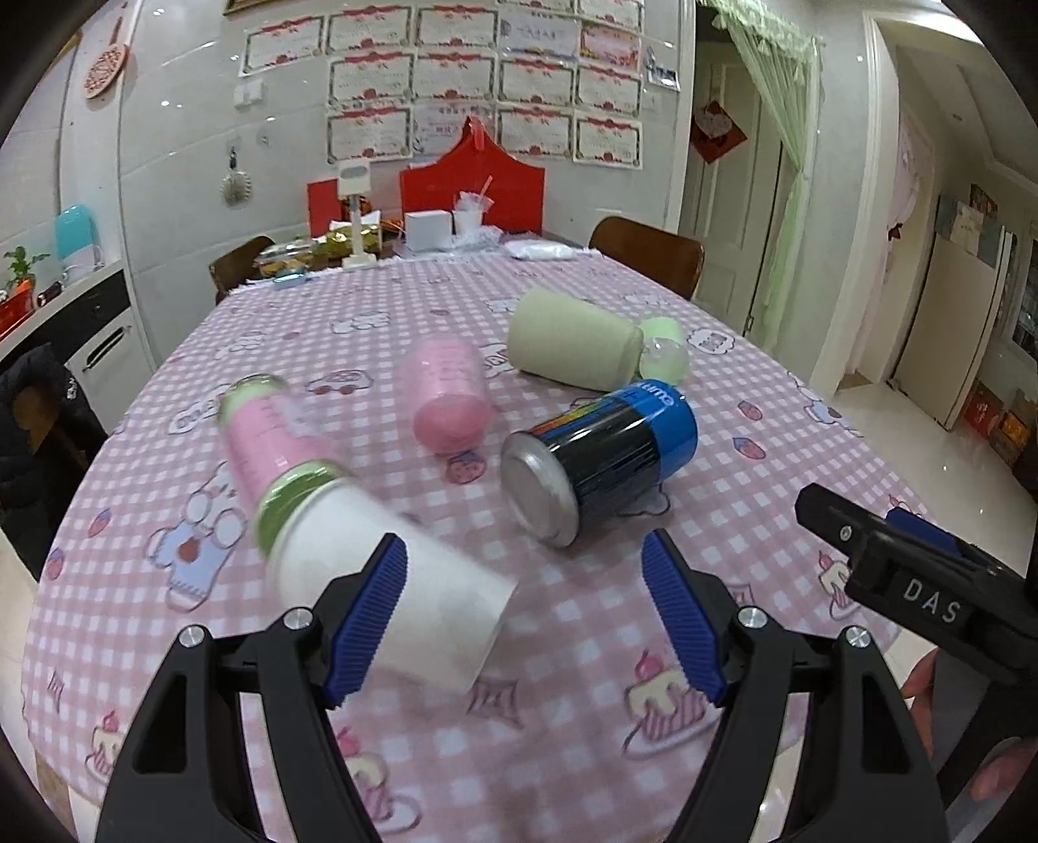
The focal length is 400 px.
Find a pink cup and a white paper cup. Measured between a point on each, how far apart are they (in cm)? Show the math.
Pink cup: at (445, 382), depth ≈ 25.4 cm
White paper cup: at (445, 624), depth ≈ 12.8 cm
Difference across the image ≈ 10.3 cm
Depth difference = 25.4 − 12.8 = 12.6 cm
Distance = √(difference across the image² + depth difference²) = √(10.3² + 12.6²) = 16.3 cm
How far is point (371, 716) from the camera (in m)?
0.14
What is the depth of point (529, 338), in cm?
32.8
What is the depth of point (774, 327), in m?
1.95
